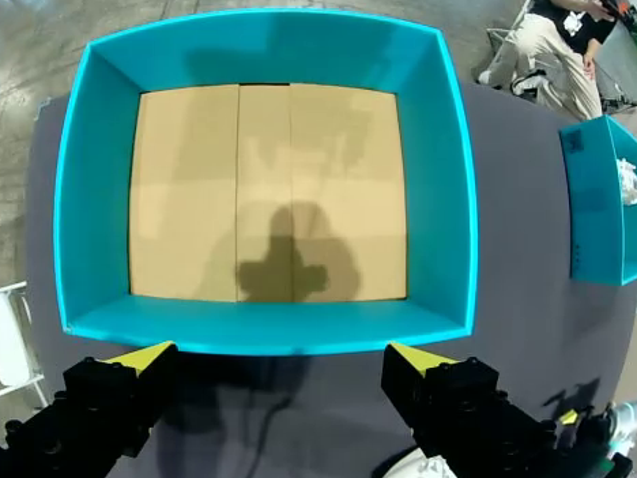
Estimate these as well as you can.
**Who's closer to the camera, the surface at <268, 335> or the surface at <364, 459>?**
the surface at <268, 335>

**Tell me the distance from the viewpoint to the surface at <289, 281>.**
13.3 inches

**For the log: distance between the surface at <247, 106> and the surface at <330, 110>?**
4.2 inches

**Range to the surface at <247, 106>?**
12.9 inches

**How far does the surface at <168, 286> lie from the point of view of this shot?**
12.5 inches

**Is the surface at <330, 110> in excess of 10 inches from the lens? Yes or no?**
yes

